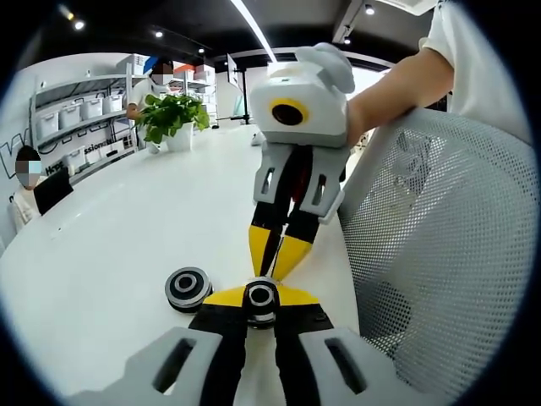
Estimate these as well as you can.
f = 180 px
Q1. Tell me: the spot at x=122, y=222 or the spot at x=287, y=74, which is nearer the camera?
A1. the spot at x=287, y=74

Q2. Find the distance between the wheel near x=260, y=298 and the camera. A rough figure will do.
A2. 114 mm

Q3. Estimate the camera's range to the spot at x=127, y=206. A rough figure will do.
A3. 289 mm

